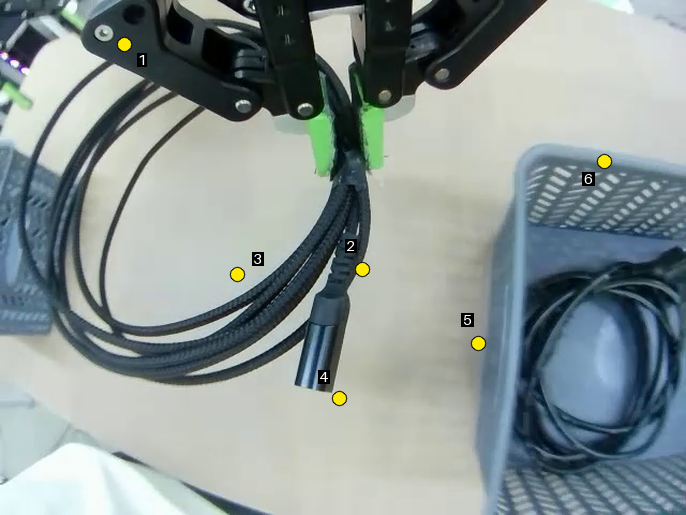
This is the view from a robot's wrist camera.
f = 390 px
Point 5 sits 29.1 centimeters from the camera.
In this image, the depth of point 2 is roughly 32.4 centimeters.
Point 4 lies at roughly 30.2 centimeters from the camera.
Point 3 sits 34.7 centimeters from the camera.
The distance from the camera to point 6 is 17.0 centimeters.
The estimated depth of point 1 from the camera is 7.2 centimeters.
